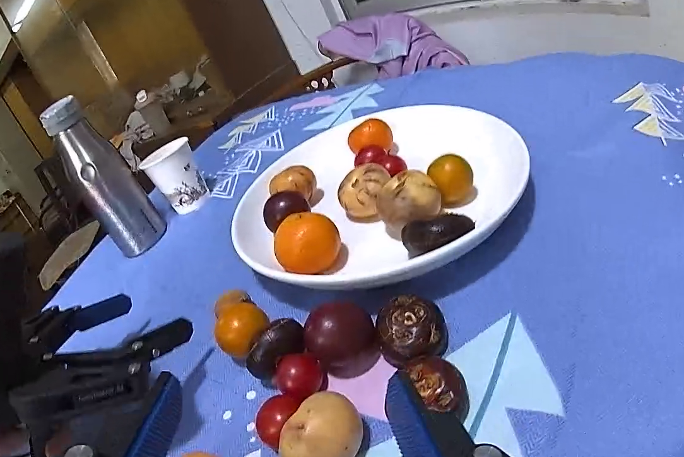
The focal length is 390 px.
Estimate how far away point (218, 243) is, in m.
0.402
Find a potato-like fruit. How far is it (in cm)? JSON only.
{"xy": [323, 437], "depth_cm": 16.2}
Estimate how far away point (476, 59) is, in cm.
106.7
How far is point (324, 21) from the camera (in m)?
1.240
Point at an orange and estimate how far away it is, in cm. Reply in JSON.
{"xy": [306, 243], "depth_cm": 26.0}
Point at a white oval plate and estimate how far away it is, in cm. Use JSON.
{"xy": [428, 131], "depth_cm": 35.0}
